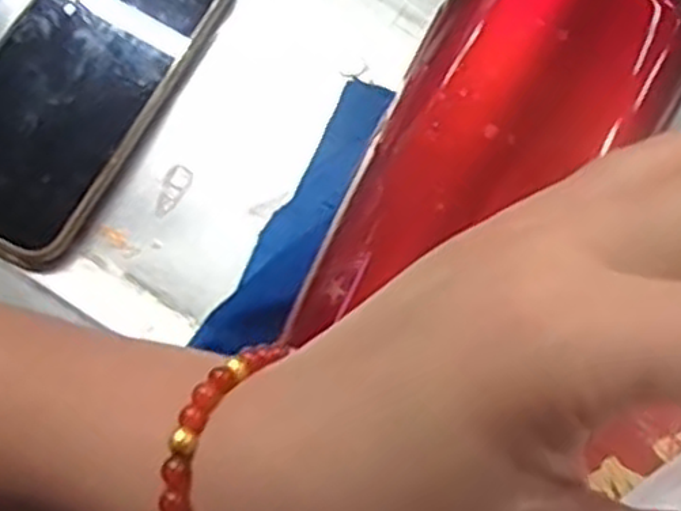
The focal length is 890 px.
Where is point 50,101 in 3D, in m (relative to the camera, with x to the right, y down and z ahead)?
(-0.126, -0.068, 0.384)

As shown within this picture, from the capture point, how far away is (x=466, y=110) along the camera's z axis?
10.68 inches

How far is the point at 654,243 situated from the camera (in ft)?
0.537

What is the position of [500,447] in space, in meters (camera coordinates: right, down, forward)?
(0.027, 0.032, 0.154)

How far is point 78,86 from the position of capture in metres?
0.387

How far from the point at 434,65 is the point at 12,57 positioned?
0.206 metres

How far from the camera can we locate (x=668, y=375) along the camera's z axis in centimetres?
14.7

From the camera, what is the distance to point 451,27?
0.935ft

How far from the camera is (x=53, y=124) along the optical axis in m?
0.381

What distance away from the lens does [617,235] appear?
166 mm

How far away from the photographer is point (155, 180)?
390mm

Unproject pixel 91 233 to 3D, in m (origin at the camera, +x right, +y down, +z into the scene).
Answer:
(-0.107, -0.011, 0.387)

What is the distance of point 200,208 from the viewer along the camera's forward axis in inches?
15.50

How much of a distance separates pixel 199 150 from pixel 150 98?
33 millimetres
